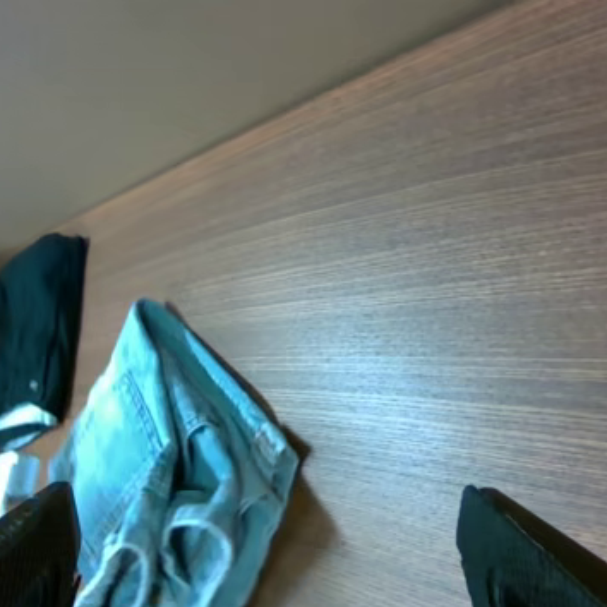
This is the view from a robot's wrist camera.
<question>The denim near (x=177, y=460): how far in front of the fingers, along the direction the hand points?</question>
<answer>246mm</answer>
<question>Right or left: which way to slide the gripper toward the denim near (x=177, y=460)?</question>
<answer>left</answer>
